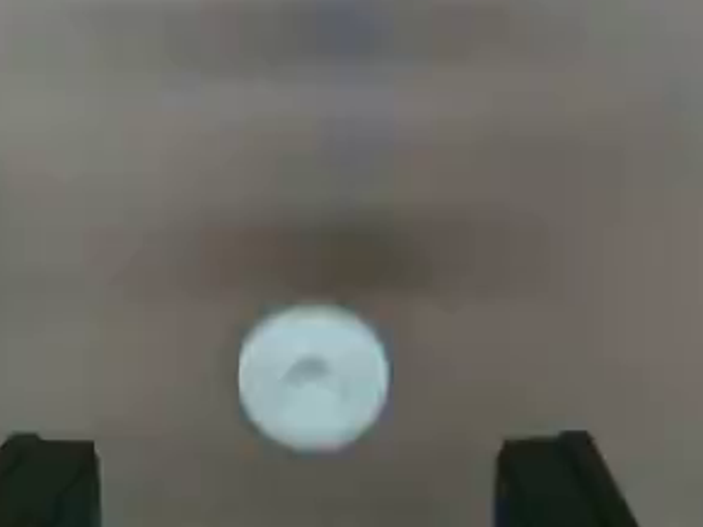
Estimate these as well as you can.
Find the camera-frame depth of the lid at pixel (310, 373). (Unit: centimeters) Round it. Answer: The camera is 38 cm from the lid at pixel (310, 373).
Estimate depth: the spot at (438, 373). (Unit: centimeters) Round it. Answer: Maybe 39 cm.
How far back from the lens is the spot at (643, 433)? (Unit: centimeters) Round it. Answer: Somewhere near 40 cm.
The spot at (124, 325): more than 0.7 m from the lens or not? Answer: No
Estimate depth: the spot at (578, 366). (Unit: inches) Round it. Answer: I'd say 15 in.
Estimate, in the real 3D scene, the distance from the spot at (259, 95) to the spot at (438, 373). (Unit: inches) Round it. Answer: 5 in or so.
